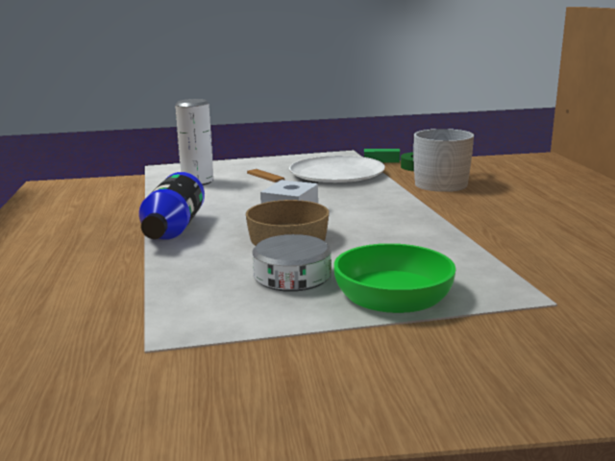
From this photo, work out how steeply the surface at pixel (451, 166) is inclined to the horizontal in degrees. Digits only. 87
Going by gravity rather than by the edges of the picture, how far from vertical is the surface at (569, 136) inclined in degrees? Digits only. 0
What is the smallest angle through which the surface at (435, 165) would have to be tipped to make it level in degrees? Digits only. 87
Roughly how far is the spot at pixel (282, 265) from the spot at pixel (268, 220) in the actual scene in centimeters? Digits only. 20.4
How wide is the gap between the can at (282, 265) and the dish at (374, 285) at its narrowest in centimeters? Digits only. 0.9
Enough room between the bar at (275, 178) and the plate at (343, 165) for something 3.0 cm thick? no
